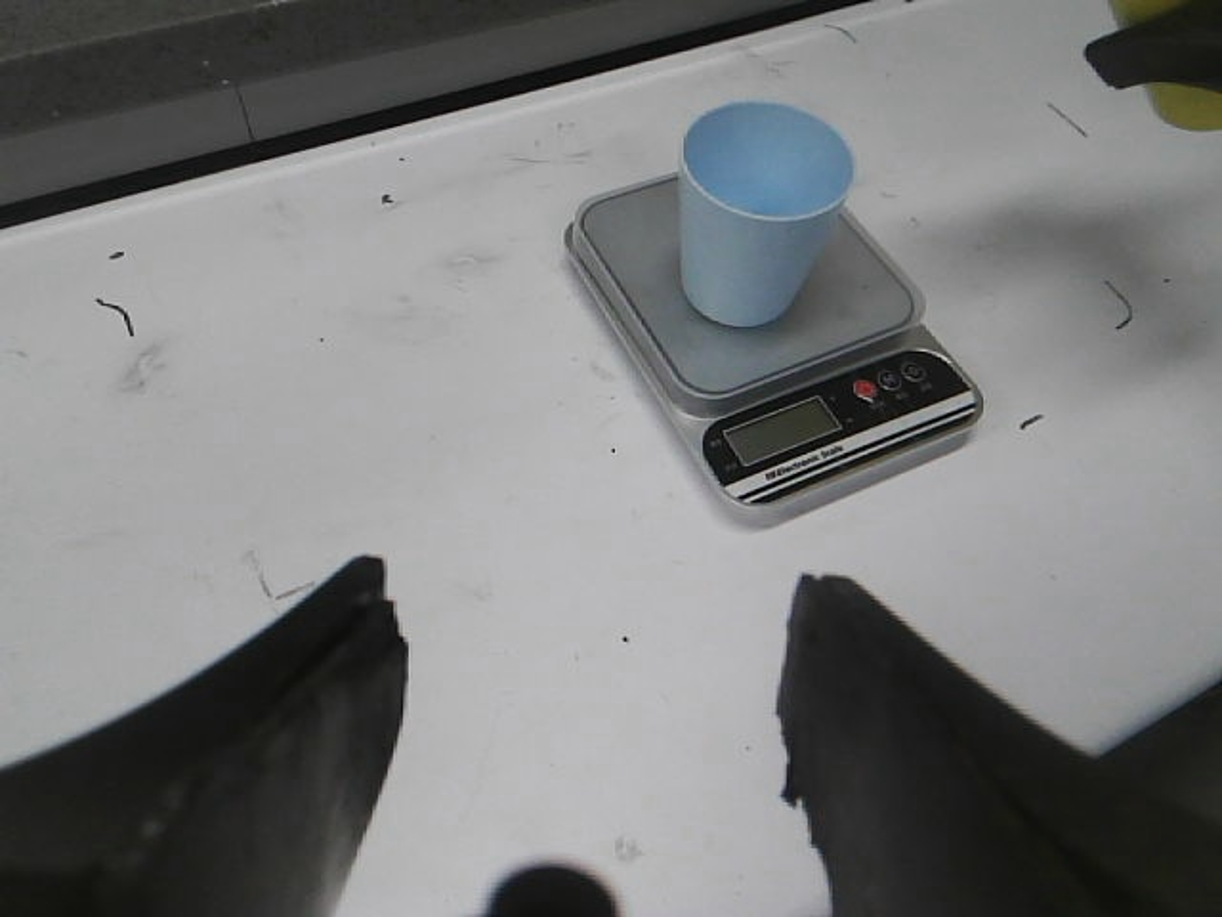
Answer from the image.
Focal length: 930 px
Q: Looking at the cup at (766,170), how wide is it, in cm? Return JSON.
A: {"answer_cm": 6.8}
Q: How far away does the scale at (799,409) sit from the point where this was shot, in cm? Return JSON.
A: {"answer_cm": 44.7}
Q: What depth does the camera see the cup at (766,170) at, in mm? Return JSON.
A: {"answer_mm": 443}
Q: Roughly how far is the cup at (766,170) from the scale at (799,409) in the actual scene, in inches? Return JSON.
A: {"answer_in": 4.5}
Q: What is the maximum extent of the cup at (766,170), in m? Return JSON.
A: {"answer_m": 0.099}
